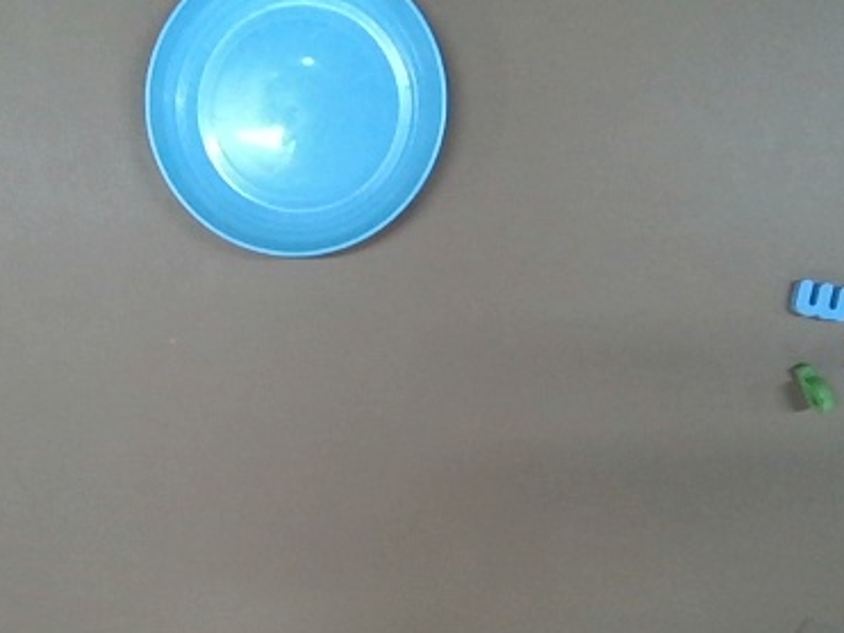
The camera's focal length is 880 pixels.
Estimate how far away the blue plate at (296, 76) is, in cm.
58.5
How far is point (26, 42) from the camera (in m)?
0.606
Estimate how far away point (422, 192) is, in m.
0.606
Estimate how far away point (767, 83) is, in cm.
58.3
